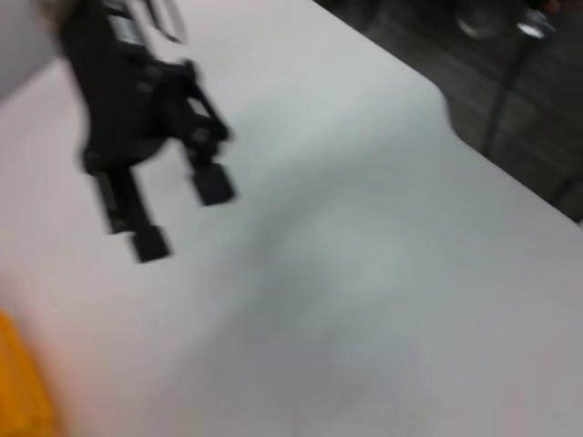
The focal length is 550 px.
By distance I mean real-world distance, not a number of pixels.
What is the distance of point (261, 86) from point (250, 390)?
0.907ft

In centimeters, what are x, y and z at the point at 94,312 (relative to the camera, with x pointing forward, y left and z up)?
(45.6, 15.6, -7.5)

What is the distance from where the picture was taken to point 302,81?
19.54 inches

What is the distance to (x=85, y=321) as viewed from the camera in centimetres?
45.5

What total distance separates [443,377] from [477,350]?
2.6 centimetres

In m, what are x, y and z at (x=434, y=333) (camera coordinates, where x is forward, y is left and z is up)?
(0.348, -0.093, -0.071)

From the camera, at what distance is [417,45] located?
1.390 metres

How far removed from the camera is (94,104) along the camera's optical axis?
279 mm

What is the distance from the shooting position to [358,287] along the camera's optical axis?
38.1 cm

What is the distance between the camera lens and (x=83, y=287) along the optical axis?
0.474 metres

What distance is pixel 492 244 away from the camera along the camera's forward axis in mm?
362

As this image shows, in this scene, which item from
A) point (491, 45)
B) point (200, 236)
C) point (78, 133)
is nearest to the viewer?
point (200, 236)

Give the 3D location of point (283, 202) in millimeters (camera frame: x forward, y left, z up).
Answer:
(439, 1, 14)

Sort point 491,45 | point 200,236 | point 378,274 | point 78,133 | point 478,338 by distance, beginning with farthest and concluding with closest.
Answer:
point 491,45, point 78,133, point 200,236, point 378,274, point 478,338

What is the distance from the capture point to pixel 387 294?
37.1cm

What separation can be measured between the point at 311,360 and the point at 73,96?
42.0 centimetres

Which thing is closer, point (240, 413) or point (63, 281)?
point (240, 413)

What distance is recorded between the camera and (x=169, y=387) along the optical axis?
39.8 cm

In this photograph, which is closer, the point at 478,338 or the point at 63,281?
the point at 478,338

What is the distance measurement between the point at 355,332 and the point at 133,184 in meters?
0.174

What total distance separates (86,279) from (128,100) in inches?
10.01

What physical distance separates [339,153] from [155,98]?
207 mm
